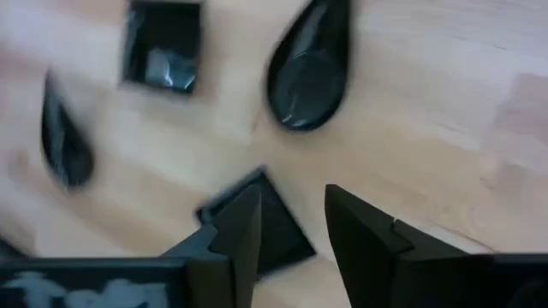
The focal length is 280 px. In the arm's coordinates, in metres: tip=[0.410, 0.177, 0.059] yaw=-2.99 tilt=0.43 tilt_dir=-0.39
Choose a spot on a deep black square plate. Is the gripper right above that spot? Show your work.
Deep black square plate: pixel (163, 39)
Where the gripper would land: (330, 168)
Offset right in the image ≈ -0.113 m
Offset up in the image ≈ 0.082 m
Image right, in the arm's axes = (cos(yaw), sin(yaw)) = (cos(-2.99), sin(-2.99)) = (-0.989, -0.151)
Image up, in the arm's axes = (-sin(yaw), cos(yaw)) = (0.151, -0.989)
Move = offset right * image right + offset up * image up = -0.113 * (-0.989, -0.151) + 0.082 * (0.151, -0.989) = (0.124, -0.064) m
Goal = tip + move = (0.410, 0.177) + (0.124, -0.064) = (0.534, 0.113) m
Length of the move = sqrt(0.124^2 + (-0.064)^2) = 0.140 m
Lined up (within 0.02 m)? 0.140 >= 0.02, so no
